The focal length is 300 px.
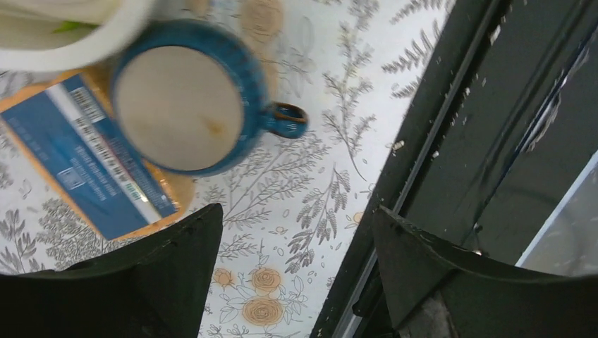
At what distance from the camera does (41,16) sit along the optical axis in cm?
12.6

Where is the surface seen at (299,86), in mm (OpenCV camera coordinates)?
(-1, -59, 208)

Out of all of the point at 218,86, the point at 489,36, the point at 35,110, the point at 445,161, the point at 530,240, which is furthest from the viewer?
the point at 530,240

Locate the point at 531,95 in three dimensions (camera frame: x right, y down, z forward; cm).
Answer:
(16.5, -5.5, 21.5)

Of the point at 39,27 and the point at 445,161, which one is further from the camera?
the point at 445,161

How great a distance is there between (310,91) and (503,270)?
0.540 feet

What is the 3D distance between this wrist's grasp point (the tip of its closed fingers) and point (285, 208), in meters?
0.098

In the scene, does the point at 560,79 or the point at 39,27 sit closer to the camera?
the point at 39,27

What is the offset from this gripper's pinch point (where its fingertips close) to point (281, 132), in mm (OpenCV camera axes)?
(-9, -42, 29)

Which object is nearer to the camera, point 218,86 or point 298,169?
point 218,86

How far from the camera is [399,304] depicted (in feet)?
0.357

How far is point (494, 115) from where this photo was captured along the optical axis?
220 mm

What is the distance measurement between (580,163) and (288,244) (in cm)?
24.3

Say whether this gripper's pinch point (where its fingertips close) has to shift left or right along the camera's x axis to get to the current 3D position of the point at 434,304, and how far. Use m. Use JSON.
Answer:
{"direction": "right", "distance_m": 0.038}

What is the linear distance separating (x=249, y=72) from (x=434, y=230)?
0.204 m

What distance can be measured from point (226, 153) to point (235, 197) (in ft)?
0.288

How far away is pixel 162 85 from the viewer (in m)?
0.144

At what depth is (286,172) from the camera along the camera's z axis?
23.3 cm

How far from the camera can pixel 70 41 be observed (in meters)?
0.126

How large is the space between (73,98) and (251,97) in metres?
0.107

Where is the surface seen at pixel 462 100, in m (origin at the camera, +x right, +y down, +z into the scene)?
(0.116, -0.051, 0.215)

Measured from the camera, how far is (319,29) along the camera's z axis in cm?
19.4

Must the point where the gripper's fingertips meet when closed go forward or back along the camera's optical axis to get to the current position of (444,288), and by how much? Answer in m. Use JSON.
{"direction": "back", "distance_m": 0.075}

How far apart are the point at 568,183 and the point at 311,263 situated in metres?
0.221

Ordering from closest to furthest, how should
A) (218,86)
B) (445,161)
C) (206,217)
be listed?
(206,217) < (218,86) < (445,161)

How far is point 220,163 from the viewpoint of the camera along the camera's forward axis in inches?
6.37

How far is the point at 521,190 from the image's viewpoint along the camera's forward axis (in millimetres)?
244
